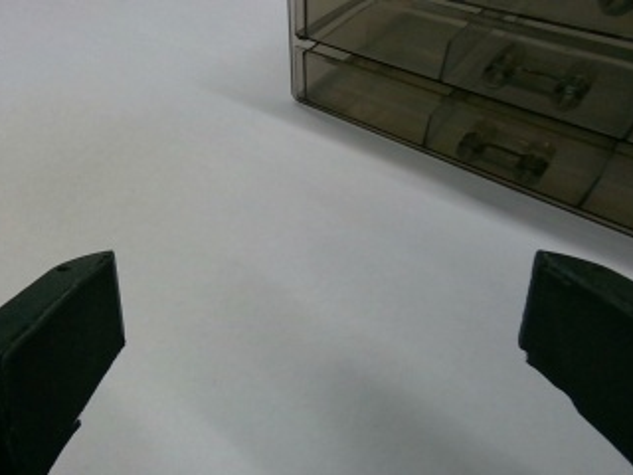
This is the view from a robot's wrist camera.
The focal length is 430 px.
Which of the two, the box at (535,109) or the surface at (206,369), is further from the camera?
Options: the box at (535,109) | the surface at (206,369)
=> the box at (535,109)
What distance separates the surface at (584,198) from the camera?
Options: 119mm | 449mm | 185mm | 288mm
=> 185mm
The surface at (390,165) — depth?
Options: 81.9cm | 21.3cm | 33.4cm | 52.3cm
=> 21.3cm
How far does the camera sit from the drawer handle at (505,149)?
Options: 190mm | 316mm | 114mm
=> 190mm
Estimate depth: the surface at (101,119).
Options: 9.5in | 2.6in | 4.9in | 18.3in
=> 9.5in
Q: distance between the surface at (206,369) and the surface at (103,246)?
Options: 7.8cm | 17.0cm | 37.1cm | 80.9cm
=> 7.8cm
